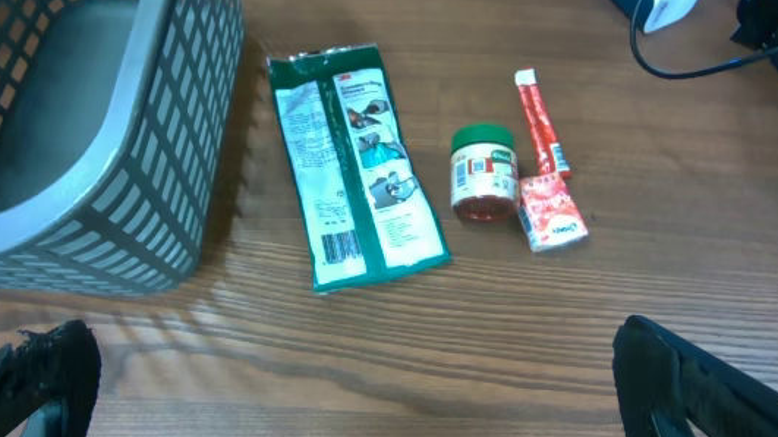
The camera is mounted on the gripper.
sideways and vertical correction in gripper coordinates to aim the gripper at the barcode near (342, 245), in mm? left 25 millimeters / down 196 millimeters
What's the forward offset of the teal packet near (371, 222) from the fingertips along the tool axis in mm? 346 millimeters
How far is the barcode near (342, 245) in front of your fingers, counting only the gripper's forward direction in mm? 325 millimeters
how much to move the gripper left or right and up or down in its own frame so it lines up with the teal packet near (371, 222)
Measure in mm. right 4 millimeters / down 182 millimeters
